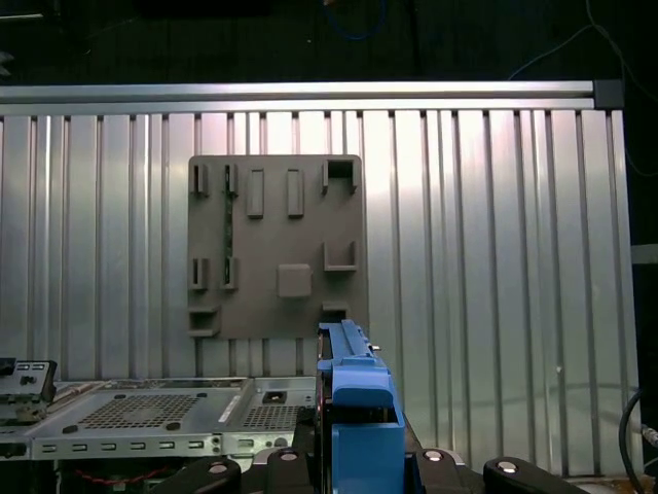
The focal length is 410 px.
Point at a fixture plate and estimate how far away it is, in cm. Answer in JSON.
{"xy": [279, 248], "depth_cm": 47.8}
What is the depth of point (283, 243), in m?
0.479
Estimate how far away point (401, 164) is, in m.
0.500
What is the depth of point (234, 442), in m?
0.307
